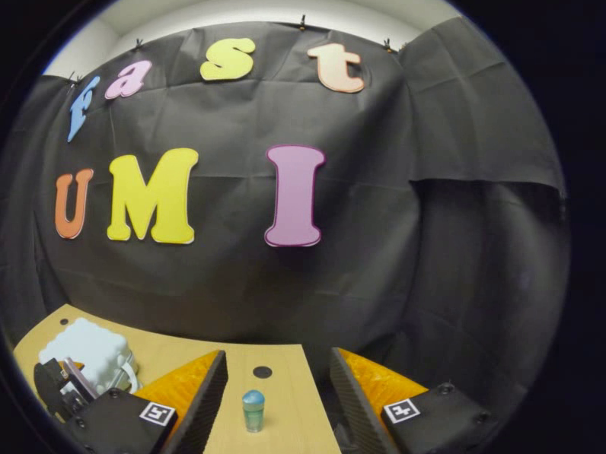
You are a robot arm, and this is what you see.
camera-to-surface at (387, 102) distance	79.3 centimeters
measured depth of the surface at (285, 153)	72.4 centimeters
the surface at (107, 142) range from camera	66.4 centimeters
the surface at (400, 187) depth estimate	80.8 centimeters
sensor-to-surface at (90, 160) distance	65.8 centimeters
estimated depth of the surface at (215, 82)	68.9 centimeters
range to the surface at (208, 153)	69.7 centimeters
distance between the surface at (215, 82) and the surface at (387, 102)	60.6 centimeters
